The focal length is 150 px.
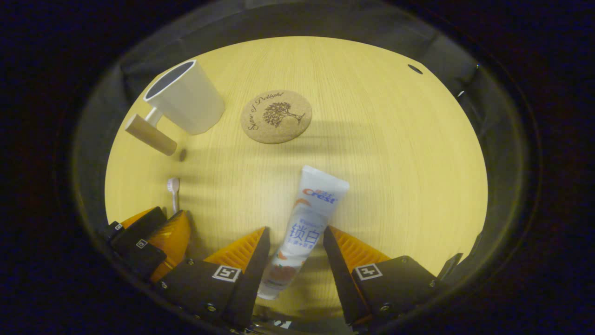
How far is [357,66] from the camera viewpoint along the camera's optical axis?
22.1 centimetres

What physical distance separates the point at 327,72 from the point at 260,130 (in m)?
0.18

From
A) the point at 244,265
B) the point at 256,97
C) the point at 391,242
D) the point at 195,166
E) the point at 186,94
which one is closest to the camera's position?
the point at 244,265

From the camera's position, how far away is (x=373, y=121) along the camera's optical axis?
7.20 inches

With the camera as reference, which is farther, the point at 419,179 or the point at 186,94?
the point at 419,179

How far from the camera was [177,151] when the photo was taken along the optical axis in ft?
0.59

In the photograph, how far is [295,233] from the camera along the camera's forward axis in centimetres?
13.2

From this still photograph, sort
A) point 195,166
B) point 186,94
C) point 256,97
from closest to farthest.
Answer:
point 186,94 → point 195,166 → point 256,97

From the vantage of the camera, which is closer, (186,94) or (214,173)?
(186,94)

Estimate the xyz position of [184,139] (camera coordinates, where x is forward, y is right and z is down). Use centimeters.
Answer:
(18.5, -18.4, -5.8)

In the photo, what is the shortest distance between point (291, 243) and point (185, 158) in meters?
0.20

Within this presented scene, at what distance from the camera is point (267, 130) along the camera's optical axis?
0.18 meters

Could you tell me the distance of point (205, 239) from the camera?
0.485 feet

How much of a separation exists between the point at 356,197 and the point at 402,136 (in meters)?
0.13

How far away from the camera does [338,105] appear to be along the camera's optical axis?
7.55 inches

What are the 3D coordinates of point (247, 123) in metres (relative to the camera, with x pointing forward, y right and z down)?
(0.183, -0.068, -0.073)

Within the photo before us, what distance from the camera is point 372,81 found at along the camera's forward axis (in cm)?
20.7

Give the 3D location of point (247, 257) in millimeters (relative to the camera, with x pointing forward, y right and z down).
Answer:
(88, -37, 72)

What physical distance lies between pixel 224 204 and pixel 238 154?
2.80 inches

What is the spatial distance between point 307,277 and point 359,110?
26.1 cm

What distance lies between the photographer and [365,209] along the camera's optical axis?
15.5 cm

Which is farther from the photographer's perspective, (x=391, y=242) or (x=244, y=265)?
(x=391, y=242)

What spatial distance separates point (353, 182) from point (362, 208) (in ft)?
0.12
